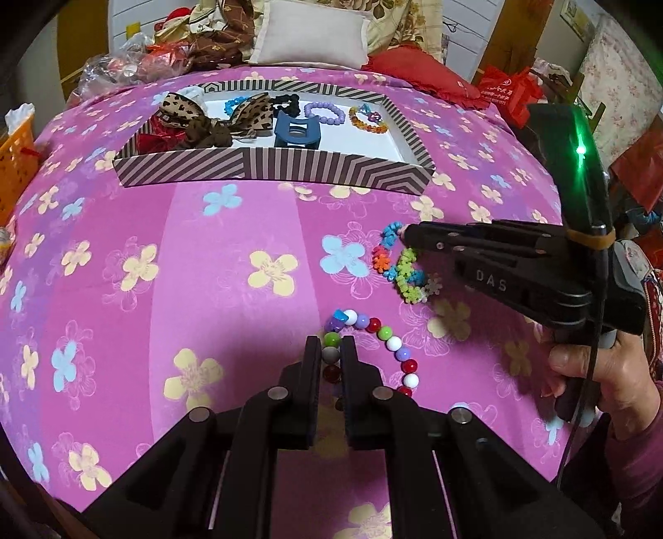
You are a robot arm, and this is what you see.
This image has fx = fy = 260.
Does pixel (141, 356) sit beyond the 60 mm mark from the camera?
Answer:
yes
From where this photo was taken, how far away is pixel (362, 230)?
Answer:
The depth is 209 mm.
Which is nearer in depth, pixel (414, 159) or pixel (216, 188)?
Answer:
Pixel (216, 188) is closer to the camera.
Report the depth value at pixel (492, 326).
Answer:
The camera is 182 mm from pixel (492, 326).
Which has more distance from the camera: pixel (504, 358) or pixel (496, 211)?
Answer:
Pixel (496, 211).
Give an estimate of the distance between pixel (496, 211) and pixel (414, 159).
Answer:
Close to 133 mm.
